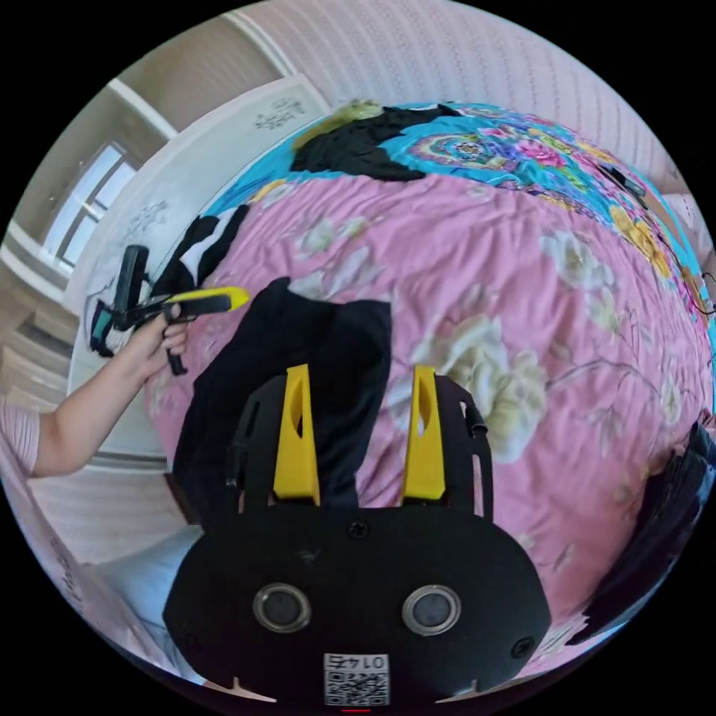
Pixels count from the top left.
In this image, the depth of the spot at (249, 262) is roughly 40.9 centimetres.
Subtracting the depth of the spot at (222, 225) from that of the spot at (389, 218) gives -19.8 centimetres.
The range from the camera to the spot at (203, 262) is 45.0 centimetres.
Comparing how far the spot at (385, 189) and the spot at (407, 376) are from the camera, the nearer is the spot at (407, 376).
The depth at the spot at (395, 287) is 27.0 centimetres.
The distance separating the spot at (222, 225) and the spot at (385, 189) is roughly 53.0 centimetres.
